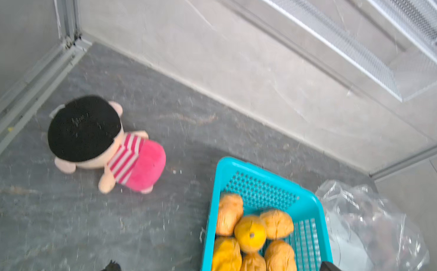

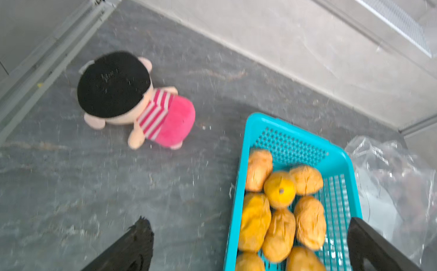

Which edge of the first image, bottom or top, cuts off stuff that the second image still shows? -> bottom
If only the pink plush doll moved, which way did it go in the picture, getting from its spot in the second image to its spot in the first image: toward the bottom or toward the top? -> toward the bottom
